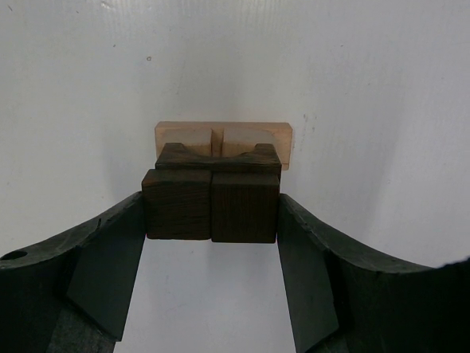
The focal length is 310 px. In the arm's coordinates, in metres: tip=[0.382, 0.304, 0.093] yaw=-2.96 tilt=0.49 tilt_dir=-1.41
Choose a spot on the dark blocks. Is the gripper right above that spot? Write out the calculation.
Dark blocks: at (215, 201)
Going straight down, the gripper lands at: (211, 198)
Gap right in the image ≈ 0.003 m
Gap up in the image ≈ 0.005 m
Image right, in the arm's axes = (cos(yaw), sin(yaw)) = (cos(-2.96), sin(-2.96)) = (-0.984, -0.181)
Image up, in the arm's axes = (-sin(yaw), cos(yaw)) = (0.181, -0.984)
Move = gap right × image right + gap up × image up = 0.003 × (-0.984, -0.181) + 0.005 × (0.181, -0.984) = (-0.002, -0.005) m
Goal = tip + move = (0.382, 0.304) + (-0.002, -0.005) = (0.380, 0.299) m
Distance to move = √((-0.002)² + (-0.005)²) = 0.005 m
Lined up (within 0.02 m)? 0.005 < 0.02, so yes
